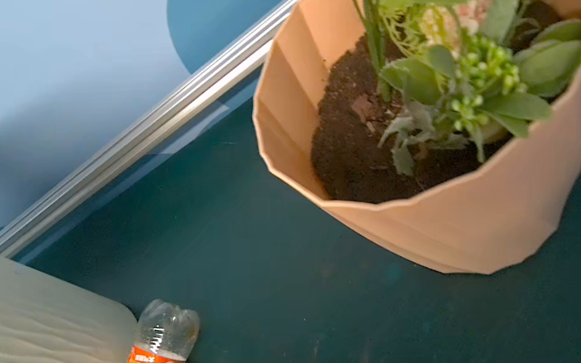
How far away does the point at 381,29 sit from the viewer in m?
0.26

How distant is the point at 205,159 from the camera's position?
60.4cm

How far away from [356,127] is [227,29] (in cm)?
29.7

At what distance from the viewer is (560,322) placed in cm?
27.8

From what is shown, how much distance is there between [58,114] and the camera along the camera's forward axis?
577mm

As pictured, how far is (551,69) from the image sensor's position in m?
0.18

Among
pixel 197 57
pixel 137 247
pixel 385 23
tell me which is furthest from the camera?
pixel 137 247

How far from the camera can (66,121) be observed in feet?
1.93

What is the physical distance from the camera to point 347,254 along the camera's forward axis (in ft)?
1.32

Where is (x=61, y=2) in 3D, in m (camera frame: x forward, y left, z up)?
(0.481, 0.250, 0.183)

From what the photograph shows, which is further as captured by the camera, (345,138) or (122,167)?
(122,167)

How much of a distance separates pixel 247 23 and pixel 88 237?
41.5 centimetres

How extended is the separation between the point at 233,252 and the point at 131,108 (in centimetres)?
24.9

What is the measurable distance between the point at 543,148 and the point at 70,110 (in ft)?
1.87

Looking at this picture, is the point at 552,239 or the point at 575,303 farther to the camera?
the point at 552,239

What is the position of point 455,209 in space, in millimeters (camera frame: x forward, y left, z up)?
(190, -77, -12)

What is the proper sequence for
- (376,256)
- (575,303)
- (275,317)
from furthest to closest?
(275,317) → (376,256) → (575,303)

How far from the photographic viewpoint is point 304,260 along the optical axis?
16.87 inches

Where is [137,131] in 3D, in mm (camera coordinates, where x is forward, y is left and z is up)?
(572, 202, 62)

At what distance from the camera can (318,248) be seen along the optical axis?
42.5 centimetres

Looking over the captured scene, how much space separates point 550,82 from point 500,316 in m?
0.19

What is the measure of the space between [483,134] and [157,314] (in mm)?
369

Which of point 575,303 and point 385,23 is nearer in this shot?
point 385,23
